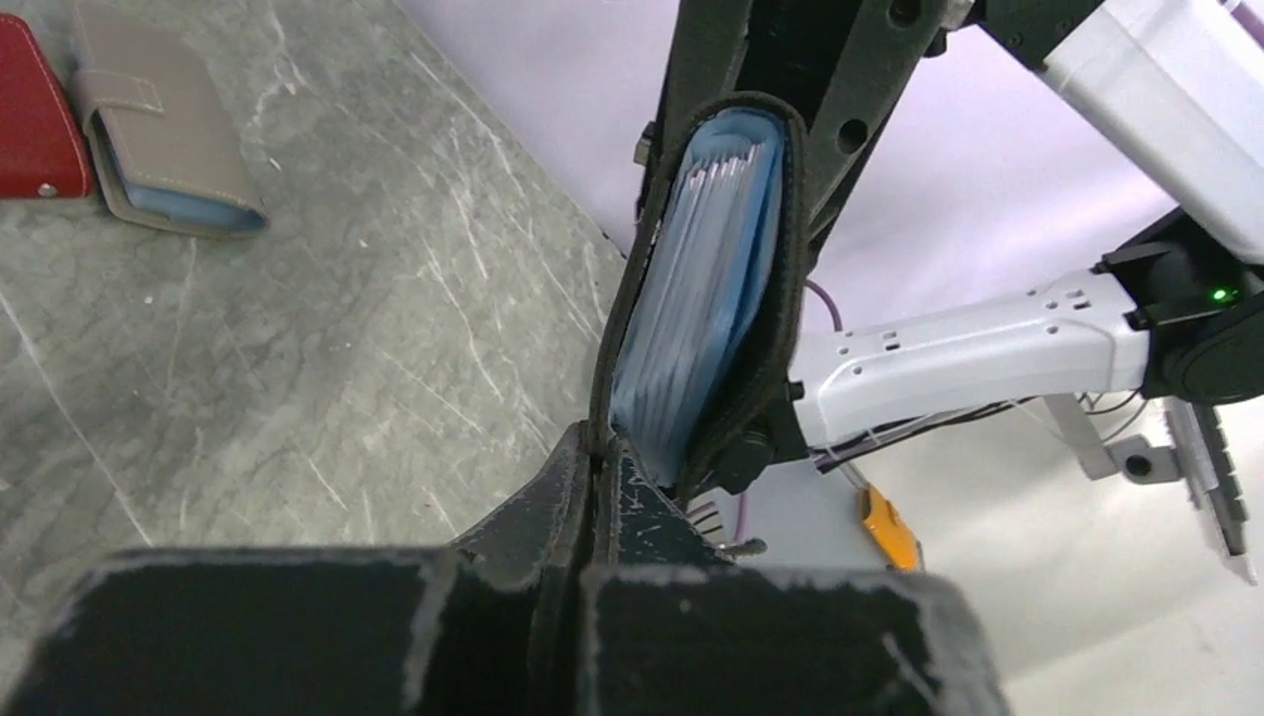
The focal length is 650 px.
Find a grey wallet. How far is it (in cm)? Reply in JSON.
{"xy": [178, 185], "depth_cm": 29.4}
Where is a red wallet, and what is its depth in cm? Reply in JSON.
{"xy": [45, 170], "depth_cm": 27.1}
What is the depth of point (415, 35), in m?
0.571
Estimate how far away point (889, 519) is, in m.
0.844
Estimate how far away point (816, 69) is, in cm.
17.7
